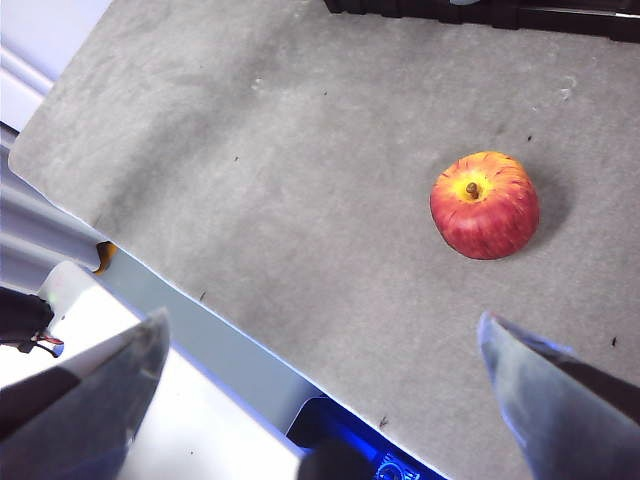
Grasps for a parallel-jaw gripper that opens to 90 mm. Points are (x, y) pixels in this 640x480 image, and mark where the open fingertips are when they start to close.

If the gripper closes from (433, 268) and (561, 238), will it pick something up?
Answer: No

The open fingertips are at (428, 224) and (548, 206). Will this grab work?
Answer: Yes

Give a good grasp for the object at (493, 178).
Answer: [[423, 231], [550, 190]]

